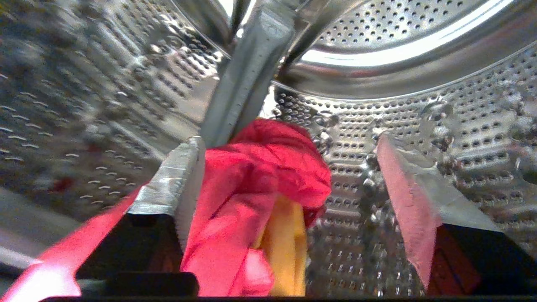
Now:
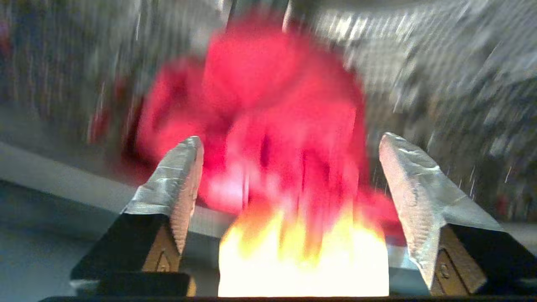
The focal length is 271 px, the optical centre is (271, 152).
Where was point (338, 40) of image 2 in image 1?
[313, 120]
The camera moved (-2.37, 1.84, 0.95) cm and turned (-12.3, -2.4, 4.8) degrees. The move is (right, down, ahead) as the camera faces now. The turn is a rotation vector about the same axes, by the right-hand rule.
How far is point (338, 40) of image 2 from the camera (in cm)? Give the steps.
Same point in image 1: (313, 120)
Lens distortion: small
Corrected for the turn = (313, 120) rotated by (12.3, 2.4, -4.8) degrees = (322, 54)
Disparity in x = 322 - 338 = -16 px
Pixels from centre = 322 - 271 = 51 px
Depth = (focal length · move right - pixels from centre · move ahead) / disparity = (271 · (-2.37) - 51 · 0.95) / (-16) = (-642.27 - 48.45) / (-16) = -690.72 / (-16) = 43.2 cm
